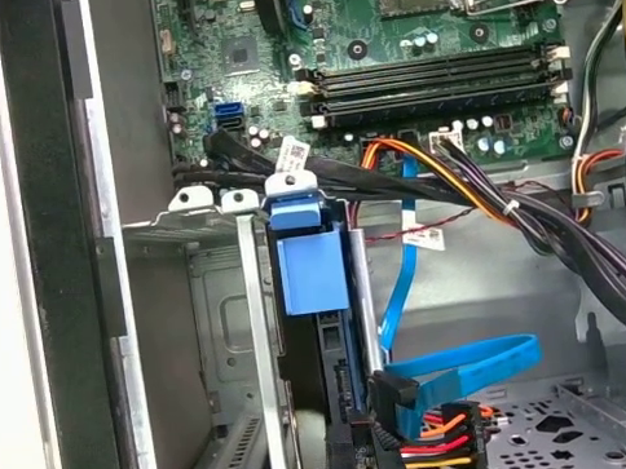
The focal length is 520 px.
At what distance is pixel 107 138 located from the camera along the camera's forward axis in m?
0.167

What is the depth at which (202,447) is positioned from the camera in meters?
0.283

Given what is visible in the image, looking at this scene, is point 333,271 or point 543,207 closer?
point 333,271

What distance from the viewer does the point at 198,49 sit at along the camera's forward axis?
0.318 m

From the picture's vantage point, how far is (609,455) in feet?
0.743

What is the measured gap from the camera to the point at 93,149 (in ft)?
0.544

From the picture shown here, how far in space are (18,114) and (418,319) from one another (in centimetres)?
24.7

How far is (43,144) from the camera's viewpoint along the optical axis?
159 millimetres

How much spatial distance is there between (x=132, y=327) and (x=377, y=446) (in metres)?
0.085

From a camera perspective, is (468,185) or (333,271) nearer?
(333,271)

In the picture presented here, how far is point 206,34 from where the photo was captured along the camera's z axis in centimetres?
31.8

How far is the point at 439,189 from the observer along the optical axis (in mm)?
264

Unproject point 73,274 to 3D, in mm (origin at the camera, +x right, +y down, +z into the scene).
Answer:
(-73, 12, 158)

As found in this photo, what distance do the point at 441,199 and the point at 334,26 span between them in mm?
132

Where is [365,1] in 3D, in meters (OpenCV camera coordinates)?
(0.032, -0.142, 0.316)

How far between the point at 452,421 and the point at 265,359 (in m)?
0.069

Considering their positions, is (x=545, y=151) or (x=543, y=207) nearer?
(x=543, y=207)

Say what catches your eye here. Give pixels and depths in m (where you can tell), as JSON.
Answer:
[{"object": "green motherboard", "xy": [345, 53], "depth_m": 0.315}, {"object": "flat blue cable", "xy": [468, 367]}, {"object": "black plug", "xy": [391, 394], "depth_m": 0.128}, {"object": "disk", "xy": [308, 266], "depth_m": 0.172}]
